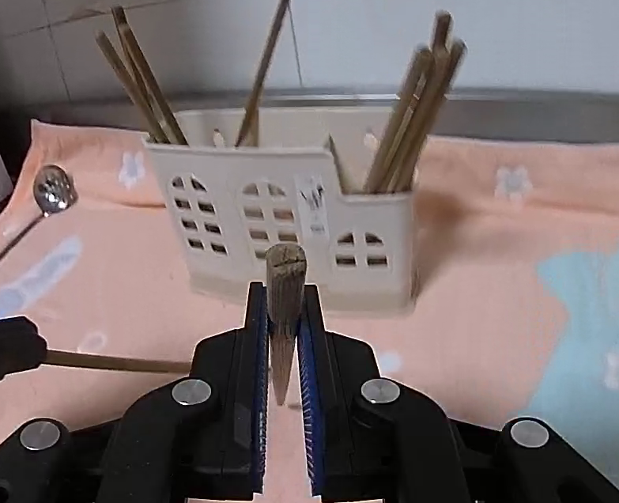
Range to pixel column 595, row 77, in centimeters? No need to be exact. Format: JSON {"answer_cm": 37}
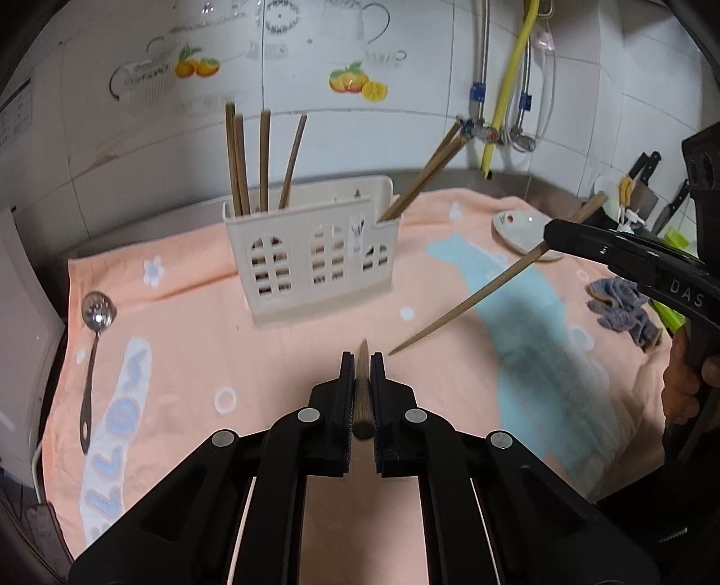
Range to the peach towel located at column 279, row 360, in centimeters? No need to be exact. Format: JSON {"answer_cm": 28}
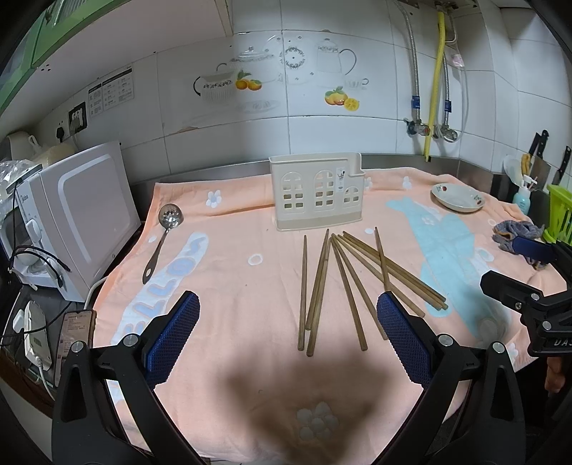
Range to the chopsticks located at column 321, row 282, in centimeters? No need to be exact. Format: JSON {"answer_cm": 31}
